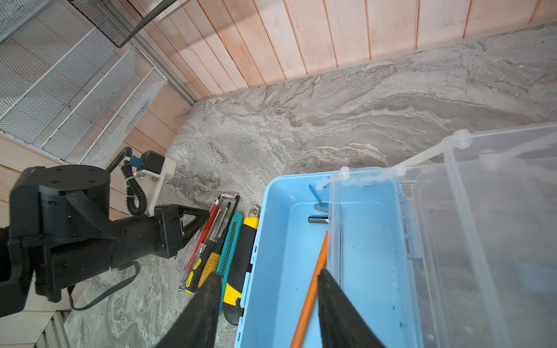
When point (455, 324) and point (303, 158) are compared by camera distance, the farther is point (303, 158).
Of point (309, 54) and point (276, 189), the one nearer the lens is point (276, 189).
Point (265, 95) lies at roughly 52.0 cm from the camera.
